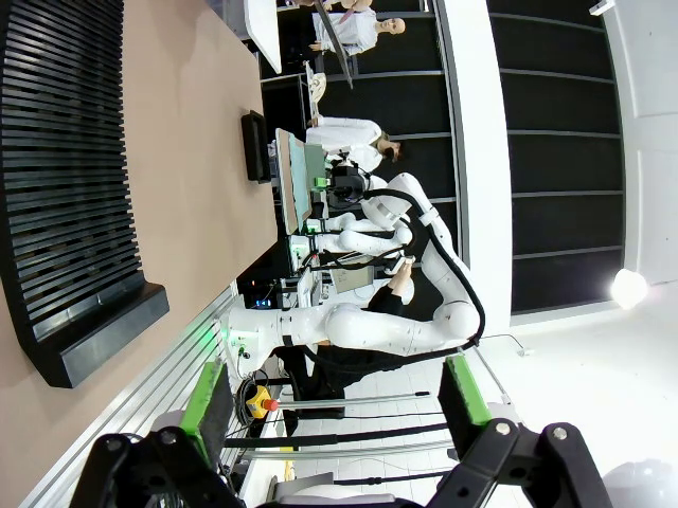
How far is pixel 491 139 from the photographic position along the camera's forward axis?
4.548 m

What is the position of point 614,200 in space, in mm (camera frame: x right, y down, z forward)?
(4290, -920, 4827)

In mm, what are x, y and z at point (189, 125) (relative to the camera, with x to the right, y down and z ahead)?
(-244, -220, 570)

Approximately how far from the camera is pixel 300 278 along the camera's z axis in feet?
7.328

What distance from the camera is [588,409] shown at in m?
3.182

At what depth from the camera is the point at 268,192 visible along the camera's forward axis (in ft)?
3.741

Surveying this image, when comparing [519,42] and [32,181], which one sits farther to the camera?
[519,42]

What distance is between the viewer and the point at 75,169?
0.268 m

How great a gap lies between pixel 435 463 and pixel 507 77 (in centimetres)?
474.4

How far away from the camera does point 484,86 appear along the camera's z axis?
14.311 feet

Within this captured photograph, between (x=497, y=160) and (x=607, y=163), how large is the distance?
2.010m

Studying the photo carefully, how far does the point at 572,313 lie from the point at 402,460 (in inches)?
153.91

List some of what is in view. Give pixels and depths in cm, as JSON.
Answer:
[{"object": "rack", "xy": [64, 179], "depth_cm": 25.0}]

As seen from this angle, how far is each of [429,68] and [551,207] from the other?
2616 millimetres

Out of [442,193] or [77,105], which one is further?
[442,193]

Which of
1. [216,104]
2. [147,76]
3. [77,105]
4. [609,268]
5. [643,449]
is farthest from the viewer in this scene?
[609,268]

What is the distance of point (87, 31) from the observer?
0.846 feet

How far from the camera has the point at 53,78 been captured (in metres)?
0.225
